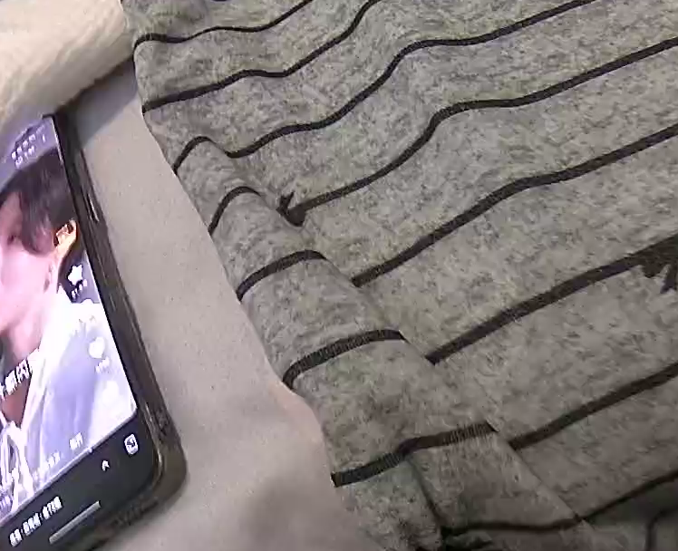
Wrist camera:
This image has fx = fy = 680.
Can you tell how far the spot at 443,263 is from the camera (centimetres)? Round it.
Approx. 17 cm

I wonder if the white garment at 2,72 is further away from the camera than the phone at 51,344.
Yes

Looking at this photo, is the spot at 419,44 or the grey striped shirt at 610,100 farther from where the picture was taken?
The spot at 419,44

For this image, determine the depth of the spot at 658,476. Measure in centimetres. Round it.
Approx. 14 cm

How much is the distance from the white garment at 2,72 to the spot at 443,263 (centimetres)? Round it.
Approx. 19 cm

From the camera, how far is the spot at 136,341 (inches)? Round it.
Approx. 7 in

